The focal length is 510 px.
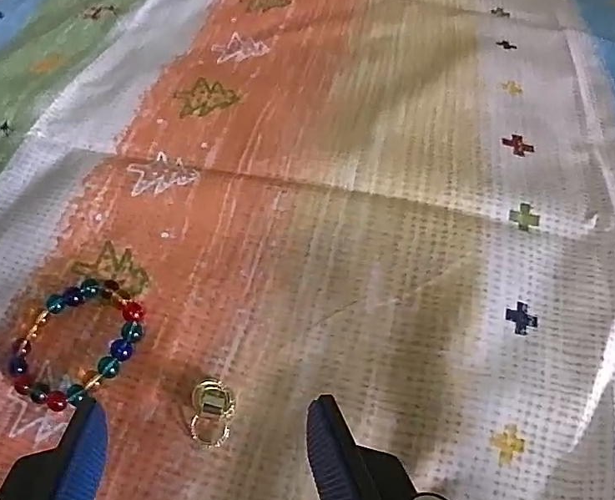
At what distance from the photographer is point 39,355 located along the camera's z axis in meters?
0.204

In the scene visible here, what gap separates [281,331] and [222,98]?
0.163 meters

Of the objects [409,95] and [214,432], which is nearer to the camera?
[214,432]

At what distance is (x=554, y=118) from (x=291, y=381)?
235 mm

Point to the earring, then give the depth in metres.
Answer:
[213,411], 0.193 metres

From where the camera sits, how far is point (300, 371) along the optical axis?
0.204 metres

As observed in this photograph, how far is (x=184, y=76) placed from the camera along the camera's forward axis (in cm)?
32.3

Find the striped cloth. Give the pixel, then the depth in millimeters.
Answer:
(383, 119), 290 millimeters

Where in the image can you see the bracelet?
(79, 346)

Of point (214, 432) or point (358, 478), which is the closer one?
point (358, 478)

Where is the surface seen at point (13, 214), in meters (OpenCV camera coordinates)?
(-0.162, -0.022, 0.252)

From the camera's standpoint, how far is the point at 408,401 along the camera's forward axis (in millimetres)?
196

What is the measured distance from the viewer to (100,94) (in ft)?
1.032

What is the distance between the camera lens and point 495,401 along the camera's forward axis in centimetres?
19.3

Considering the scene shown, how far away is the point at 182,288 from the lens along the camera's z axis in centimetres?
22.6

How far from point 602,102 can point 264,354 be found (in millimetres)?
291

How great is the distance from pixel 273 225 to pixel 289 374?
76 mm

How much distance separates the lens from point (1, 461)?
0.573 ft

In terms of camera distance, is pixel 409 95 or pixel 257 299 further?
pixel 409 95

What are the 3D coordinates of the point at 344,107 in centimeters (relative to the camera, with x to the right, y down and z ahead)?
(2.3, -8.4, 29.7)
